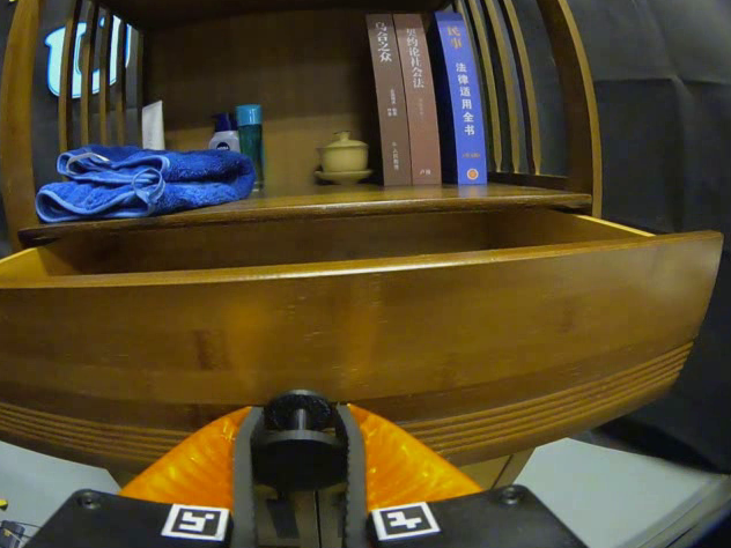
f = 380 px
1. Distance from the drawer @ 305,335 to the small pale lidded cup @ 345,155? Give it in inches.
Best guess: 16.0 inches.
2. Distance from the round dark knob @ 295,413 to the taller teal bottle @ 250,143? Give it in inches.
Best guess: 17.6 inches.
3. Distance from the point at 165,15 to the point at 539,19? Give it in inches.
Best guess: 35.0 inches.
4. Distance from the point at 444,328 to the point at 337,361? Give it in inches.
Best guess: 1.7 inches.
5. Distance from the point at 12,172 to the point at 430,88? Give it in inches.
Best guess: 18.4 inches.
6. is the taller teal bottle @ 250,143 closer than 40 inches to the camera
yes
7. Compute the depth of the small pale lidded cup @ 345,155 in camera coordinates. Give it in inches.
Its depth is about 19.0 inches.
